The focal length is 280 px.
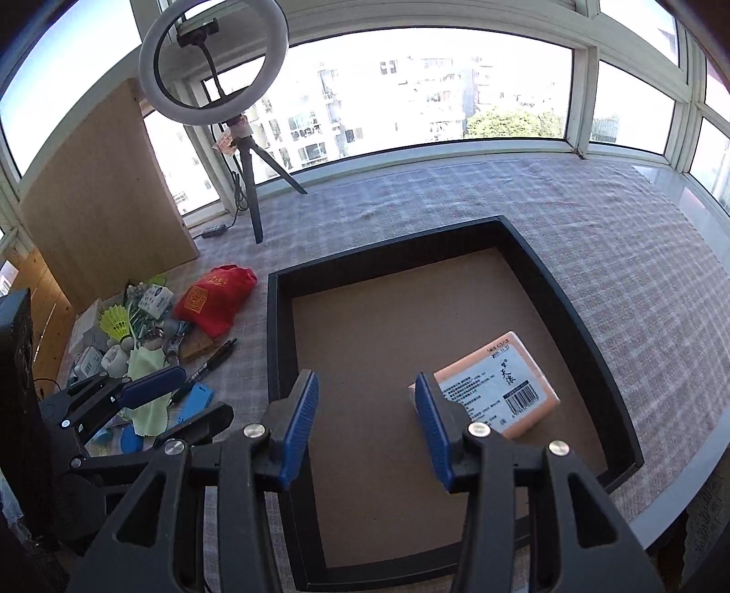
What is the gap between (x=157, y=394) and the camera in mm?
147

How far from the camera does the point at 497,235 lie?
34.0 cm

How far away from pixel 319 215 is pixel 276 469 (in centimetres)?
45.4

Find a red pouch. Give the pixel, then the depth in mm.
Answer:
[215, 301], 337 mm

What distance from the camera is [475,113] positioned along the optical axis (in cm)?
49.4

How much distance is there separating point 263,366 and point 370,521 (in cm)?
20.8

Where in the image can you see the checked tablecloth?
(616,237)

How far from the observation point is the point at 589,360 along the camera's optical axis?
205mm

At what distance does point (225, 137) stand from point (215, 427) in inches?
17.43

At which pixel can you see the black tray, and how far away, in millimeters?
(273, 347), 269 millimeters

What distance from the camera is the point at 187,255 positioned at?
1.533ft

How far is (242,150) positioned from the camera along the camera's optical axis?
382 millimetres

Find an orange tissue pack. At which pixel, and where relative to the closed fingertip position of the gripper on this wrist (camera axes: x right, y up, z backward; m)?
(497,392), offset (0.104, -0.035, -0.069)

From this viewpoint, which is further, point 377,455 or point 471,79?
point 471,79

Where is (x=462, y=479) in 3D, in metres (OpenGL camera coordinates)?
(0.026, -0.048, -0.063)

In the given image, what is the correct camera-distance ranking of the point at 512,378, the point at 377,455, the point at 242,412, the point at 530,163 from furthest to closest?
the point at 530,163 → the point at 242,412 → the point at 377,455 → the point at 512,378

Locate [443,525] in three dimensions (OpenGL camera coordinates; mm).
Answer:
(67, -193, -181)

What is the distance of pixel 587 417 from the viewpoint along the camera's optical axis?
203mm

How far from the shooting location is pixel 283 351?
11.06 inches

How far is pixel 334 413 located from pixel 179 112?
49.2 cm

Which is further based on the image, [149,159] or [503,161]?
[503,161]
